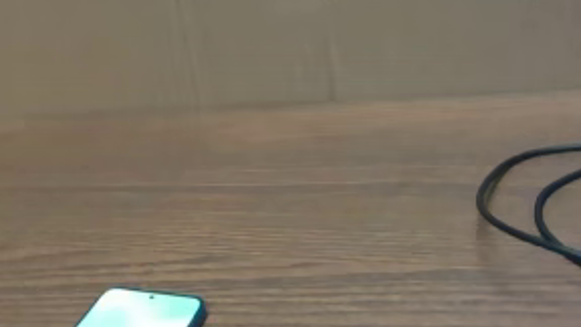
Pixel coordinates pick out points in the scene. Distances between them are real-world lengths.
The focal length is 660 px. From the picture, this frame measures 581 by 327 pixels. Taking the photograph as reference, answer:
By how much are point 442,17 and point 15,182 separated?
0.432 m

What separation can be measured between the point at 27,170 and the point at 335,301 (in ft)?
1.271

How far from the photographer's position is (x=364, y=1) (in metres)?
0.600

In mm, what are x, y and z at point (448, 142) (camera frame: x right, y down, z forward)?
(126, -18, 550)

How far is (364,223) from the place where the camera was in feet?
1.536

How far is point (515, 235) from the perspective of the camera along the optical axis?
429 millimetres

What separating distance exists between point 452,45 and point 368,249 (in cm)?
24.9

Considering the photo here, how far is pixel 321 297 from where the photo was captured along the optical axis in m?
0.405

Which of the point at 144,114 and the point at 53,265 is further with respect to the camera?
the point at 144,114

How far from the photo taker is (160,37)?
0.665 m

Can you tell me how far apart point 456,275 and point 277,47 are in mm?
318

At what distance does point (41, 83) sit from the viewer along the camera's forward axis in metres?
0.730

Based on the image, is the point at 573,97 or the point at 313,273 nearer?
the point at 313,273

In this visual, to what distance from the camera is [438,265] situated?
0.414 meters

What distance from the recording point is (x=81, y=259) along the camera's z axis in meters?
0.481

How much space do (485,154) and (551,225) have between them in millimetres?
101

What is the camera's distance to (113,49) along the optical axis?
0.684 metres

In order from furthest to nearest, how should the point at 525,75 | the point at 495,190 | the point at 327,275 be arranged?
the point at 525,75, the point at 495,190, the point at 327,275

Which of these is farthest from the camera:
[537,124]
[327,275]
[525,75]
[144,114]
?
[144,114]

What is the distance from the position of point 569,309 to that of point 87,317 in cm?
28.2

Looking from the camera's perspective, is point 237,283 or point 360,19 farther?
point 360,19

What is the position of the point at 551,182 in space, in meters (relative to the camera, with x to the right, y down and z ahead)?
(0.179, 0.013, 0.478)

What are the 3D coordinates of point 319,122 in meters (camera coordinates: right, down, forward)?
(0.026, -0.040, 0.627)
